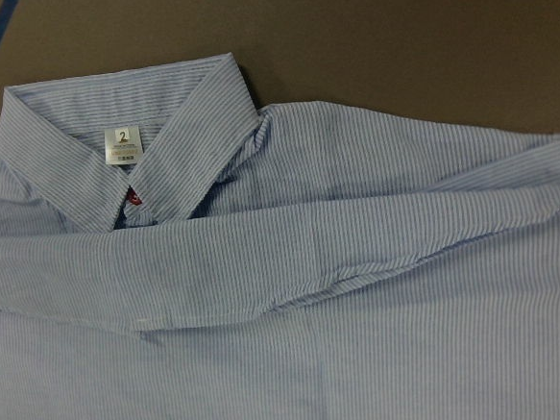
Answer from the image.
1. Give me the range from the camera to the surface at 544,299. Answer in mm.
264 mm
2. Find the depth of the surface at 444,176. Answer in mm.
266 mm
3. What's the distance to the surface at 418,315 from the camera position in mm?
277 mm
